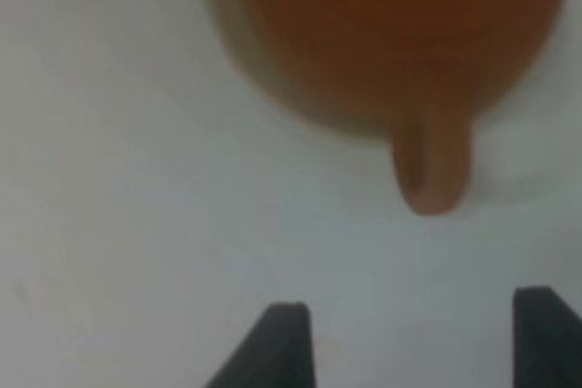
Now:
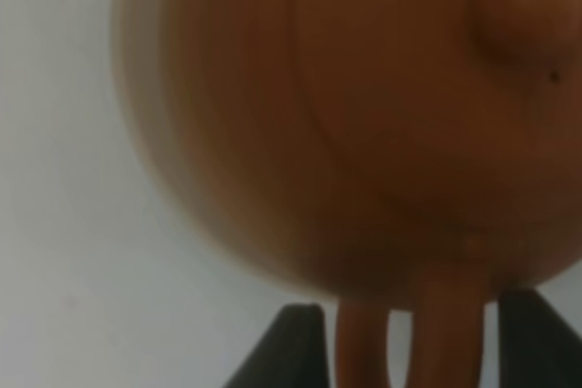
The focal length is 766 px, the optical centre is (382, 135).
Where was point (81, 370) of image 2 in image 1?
[235, 226]
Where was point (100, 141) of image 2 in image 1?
[215, 73]
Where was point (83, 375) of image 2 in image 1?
[238, 229]
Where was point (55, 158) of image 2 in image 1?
[189, 90]
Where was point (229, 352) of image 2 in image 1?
[329, 201]
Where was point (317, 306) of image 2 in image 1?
on the gripper
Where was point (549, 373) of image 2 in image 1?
on the gripper
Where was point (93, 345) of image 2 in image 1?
[240, 208]
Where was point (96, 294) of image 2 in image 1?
[234, 174]
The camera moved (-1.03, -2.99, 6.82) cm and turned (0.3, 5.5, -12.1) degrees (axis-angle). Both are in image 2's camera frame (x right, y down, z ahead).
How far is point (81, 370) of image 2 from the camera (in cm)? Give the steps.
In image 1: (235, 226)
Lens distortion: small
Without the rotation = (235, 226) rotated by (-0.3, -5.5, 12.1) degrees = (141, 191)
Disparity in y = 191 - 370 = -179 px
Pixels from centre = 191 - 135 = 56 px
Depth = (focal length × move down - pixels from centre × move ahead) / disparity = (766 × (-2.99) - 56 × 6.82) / (-179) = (-2290.34 - 381.92) / (-179) = -2672.26 / (-179) = 14.9 cm
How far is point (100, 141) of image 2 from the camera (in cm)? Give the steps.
In image 1: (215, 73)
Lens distortion: small
Without the rotation = (215, 73) rotated by (-0.3, -5.5, 12.1) degrees = (154, 33)
Disparity in y = 33 - 141 = -108 px
Pixels from centre = 33 - 135 = -102 px
Depth = (focal length × move down - pixels from centre × move ahead) / disparity = (766 × (-2.99) - (-102) × 6.82) / (-108) = (-2290.34 - (-695.64)) / (-108) = -1594.7 / (-108) = 14.8 cm
